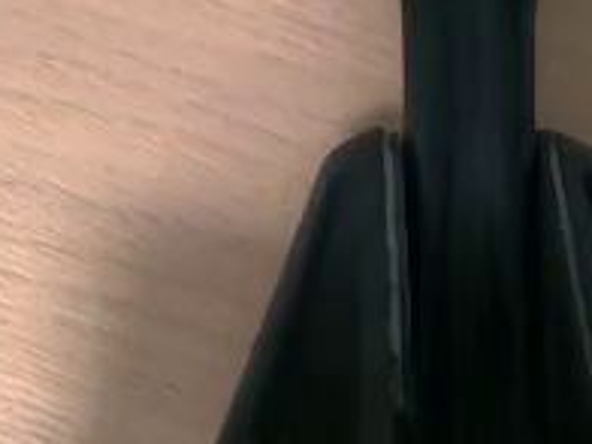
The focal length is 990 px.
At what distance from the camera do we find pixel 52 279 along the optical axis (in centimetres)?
14.0

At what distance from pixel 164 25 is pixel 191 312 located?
0.044 m

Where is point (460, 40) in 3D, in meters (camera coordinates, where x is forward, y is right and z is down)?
(0.121, 0.021, -0.023)

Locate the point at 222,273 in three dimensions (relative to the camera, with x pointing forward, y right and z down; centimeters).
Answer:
(13.8, -1.0, 0.7)

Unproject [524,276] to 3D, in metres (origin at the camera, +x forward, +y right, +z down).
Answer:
(0.116, 0.027, 0.006)

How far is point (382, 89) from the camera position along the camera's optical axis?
14.3cm

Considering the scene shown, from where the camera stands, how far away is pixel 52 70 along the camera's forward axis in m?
0.149

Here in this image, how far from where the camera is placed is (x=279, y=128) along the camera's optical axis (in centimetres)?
14.3

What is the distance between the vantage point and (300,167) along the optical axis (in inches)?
5.56

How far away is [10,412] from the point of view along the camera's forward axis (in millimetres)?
135

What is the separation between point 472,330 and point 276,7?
6.2cm

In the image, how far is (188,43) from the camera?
0.489 feet

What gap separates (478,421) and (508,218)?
24 mm

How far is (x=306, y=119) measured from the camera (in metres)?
0.143

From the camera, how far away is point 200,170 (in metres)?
0.143
